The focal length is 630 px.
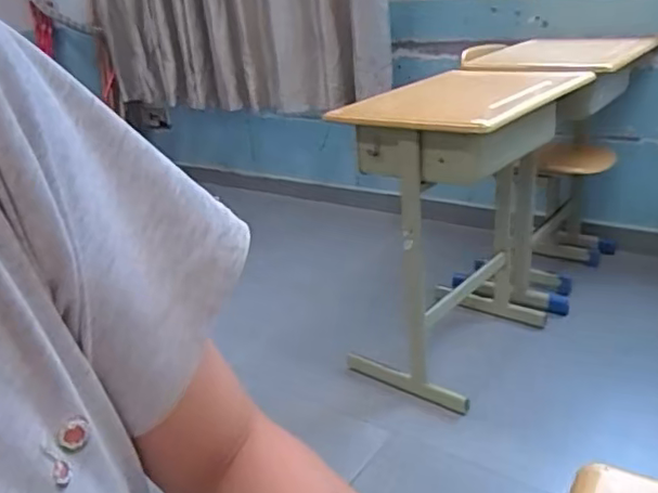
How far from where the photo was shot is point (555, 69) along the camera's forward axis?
5.371 feet

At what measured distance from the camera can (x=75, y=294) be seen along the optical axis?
0.748 ft

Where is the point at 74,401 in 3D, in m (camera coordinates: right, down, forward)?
(-0.092, 0.056, 0.229)

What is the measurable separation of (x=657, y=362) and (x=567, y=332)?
255 millimetres

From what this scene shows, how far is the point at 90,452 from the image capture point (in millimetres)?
238

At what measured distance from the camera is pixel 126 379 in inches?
10.30

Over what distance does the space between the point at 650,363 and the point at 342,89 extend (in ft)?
4.847

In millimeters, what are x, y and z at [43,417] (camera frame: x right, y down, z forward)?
(-99, 59, 219)

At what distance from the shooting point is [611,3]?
1.989m

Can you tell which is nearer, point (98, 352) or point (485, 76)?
point (98, 352)

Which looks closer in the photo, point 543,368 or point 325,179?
point 543,368

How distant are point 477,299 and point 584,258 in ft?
1.737

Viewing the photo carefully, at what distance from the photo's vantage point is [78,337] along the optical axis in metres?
0.235

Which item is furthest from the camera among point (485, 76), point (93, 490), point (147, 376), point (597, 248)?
point (597, 248)

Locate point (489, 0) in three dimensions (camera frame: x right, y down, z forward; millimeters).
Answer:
(562, -863, 2222)

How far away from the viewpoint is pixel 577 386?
1.712 metres

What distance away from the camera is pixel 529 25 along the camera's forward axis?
213.2 cm

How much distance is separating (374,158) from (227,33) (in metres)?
1.594

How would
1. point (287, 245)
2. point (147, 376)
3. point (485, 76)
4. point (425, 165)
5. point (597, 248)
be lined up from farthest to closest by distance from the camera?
point (287, 245) > point (597, 248) > point (485, 76) > point (425, 165) > point (147, 376)

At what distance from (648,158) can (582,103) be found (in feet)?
1.450

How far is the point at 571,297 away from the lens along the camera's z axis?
6.543 ft

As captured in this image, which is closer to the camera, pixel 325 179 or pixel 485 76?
pixel 485 76

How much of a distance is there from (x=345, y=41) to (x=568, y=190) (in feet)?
3.225
